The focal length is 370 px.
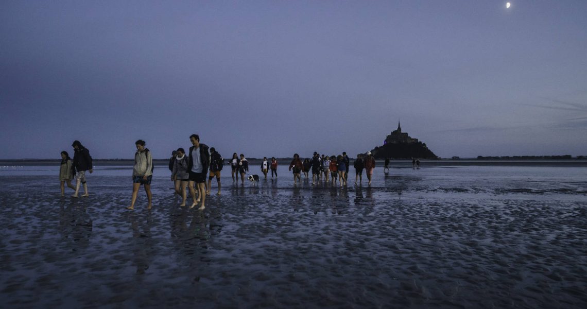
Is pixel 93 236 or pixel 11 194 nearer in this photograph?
pixel 93 236

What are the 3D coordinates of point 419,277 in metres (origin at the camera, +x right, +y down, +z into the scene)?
(1.77, 1.71, 5.21)

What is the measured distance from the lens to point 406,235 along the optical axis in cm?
805

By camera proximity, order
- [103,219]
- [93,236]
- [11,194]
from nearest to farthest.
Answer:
[93,236], [103,219], [11,194]

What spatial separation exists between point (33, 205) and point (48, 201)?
112 centimetres

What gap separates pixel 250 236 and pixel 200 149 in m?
5.18

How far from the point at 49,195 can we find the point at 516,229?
17.9 metres

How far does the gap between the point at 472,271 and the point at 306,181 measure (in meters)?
22.3

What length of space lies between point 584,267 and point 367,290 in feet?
11.9

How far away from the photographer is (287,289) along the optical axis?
473 cm

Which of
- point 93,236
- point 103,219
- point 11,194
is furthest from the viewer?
point 11,194

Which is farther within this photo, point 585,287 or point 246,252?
point 246,252

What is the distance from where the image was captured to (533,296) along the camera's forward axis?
14.8 feet

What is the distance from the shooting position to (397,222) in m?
9.71

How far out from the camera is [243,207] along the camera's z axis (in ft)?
41.8

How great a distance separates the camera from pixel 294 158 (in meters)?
25.2

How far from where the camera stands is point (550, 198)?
1562 centimetres

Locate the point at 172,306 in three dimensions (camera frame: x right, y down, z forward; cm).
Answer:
(-136, 171, 420)

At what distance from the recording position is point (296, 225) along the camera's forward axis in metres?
9.37

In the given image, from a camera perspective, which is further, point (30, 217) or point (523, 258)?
point (30, 217)

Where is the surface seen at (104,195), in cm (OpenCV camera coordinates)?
(-851, 187, 1683)

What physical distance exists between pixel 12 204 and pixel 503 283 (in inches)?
611

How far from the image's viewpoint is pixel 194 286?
4.85 metres
